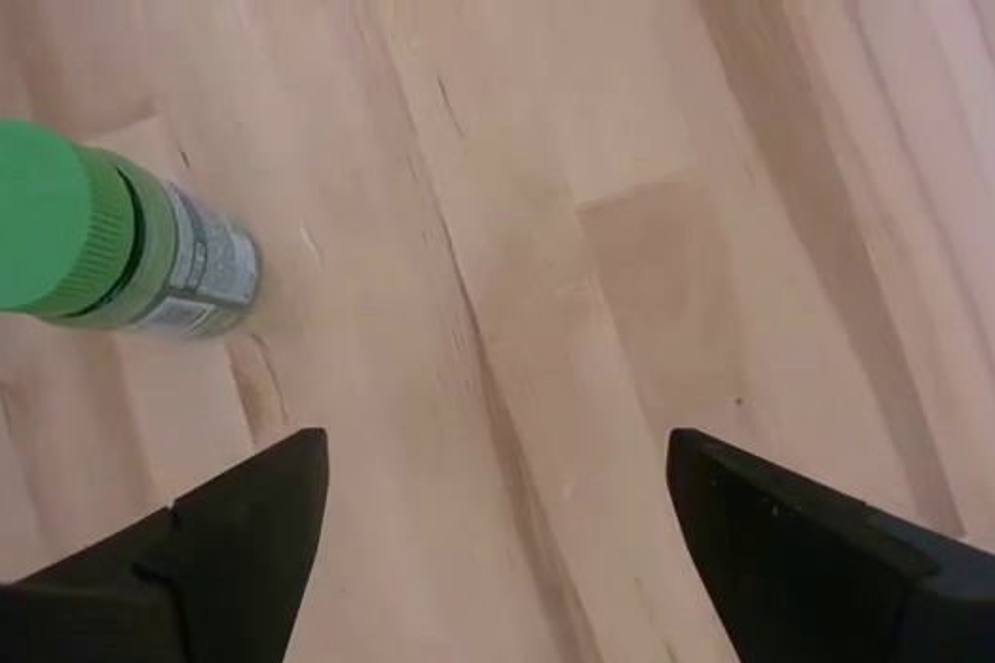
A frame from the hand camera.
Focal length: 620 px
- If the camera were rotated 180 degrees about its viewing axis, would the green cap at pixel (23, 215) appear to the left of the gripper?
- No.
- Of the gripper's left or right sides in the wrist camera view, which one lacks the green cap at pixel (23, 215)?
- Right.
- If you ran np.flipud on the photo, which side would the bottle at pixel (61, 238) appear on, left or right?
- Left.
